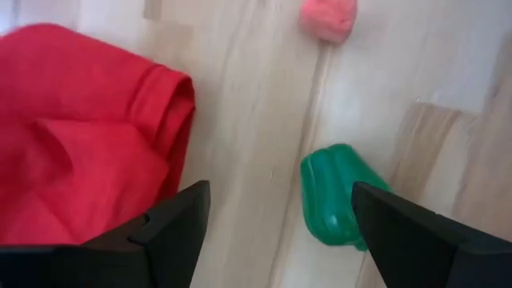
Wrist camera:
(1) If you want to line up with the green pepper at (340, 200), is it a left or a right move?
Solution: right
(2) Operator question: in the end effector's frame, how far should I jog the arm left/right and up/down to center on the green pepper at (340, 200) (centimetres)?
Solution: right: 3.7cm / down: 2.5cm
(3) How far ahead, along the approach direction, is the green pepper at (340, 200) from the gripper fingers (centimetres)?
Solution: 3.3cm
